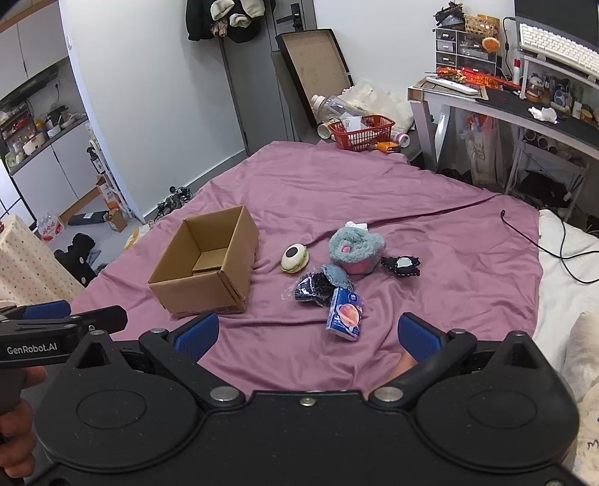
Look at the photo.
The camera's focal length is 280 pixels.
Seen from the camera, the small black-and-white plush at (401, 266) lies at a depth of 43 cm.
A straight line from the blue tissue pack at (346, 313) to the red basket at (361, 132) would be 62 cm long.
From the viewpoint of this photo, the blue tissue pack at (346, 313) is 39 cm away.
Of the spot at (395, 231) and the red basket at (361, 132), the more remote from the camera is the red basket at (361, 132).
In this image, the depth of the spot at (377, 38) is roughly 91 cm.
When the spot at (194, 338) and the spot at (432, 76) are compared by camera distance, the farther is the spot at (432, 76).
The spot at (126, 89) sits 110 cm from the camera.
The depth of the spot at (489, 307) is 37 cm.
